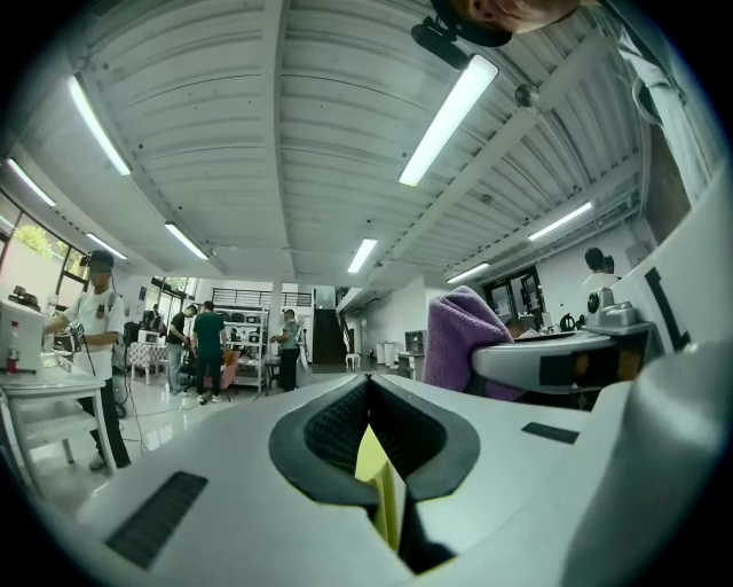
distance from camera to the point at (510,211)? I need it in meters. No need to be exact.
Approximately 2.59 meters

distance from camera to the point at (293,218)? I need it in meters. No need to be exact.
Approximately 2.75 meters

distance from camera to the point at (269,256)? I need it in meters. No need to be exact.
Approximately 3.76 meters

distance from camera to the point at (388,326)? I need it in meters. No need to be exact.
Approximately 6.30 meters

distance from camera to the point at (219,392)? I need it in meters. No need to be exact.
Approximately 2.31 meters

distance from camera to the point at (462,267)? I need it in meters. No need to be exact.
Approximately 4.74 meters

